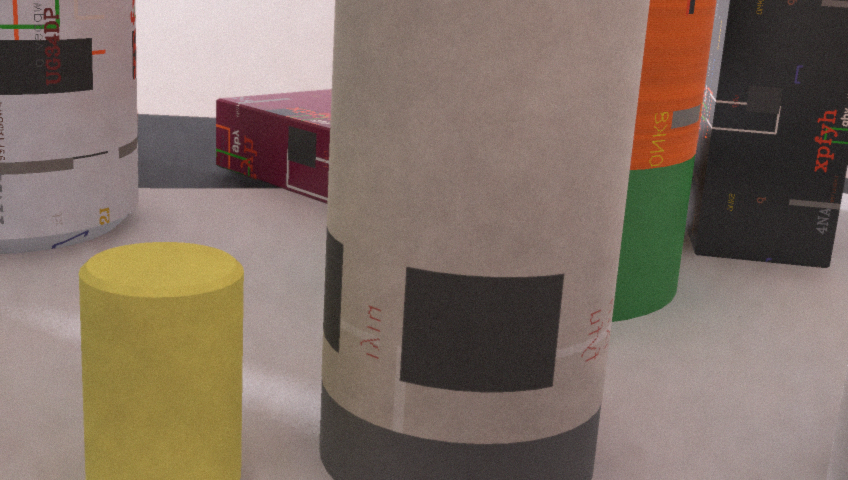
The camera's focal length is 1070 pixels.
1. Ranking the spot at column 184, row 455 and the spot at column 842, row 216 by distance from the camera, which comes out farther?
The spot at column 842, row 216
2. Ranking the spot at column 293, row 44 and the spot at column 170, row 250 by distance from the camera, which comes out farther?
The spot at column 293, row 44
3. Ranking the cylinder near column 162, row 362 and the spot at column 834, row 205 by distance from the camera, which comes out farther?
The spot at column 834, row 205
4. Ranking the spot at column 155, row 478 and the spot at column 736, row 319 by distance from the camera, which comes out farther?
The spot at column 736, row 319
